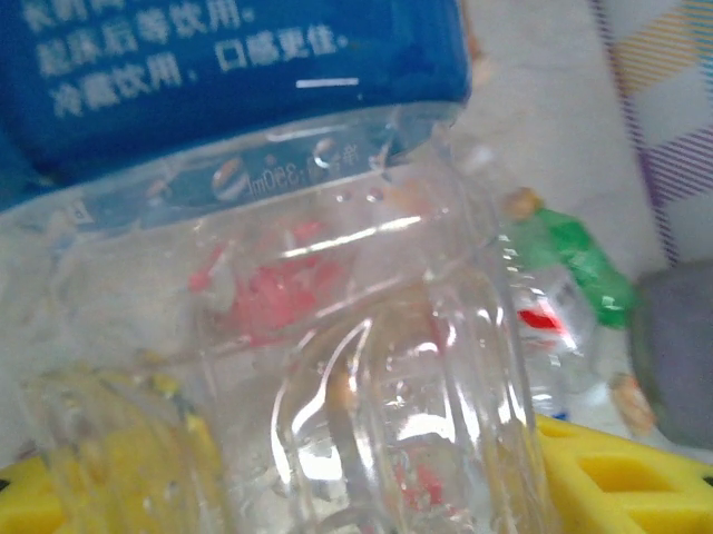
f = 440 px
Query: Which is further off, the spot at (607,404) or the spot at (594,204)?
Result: spot at (594,204)
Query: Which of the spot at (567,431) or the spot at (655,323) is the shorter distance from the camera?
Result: spot at (567,431)
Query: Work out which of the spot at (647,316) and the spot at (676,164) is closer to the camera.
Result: spot at (647,316)
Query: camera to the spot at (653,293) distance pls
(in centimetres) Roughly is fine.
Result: 51
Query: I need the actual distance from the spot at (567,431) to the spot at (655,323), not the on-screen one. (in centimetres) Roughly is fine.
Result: 52
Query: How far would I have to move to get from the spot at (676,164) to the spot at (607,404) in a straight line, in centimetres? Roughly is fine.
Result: 41
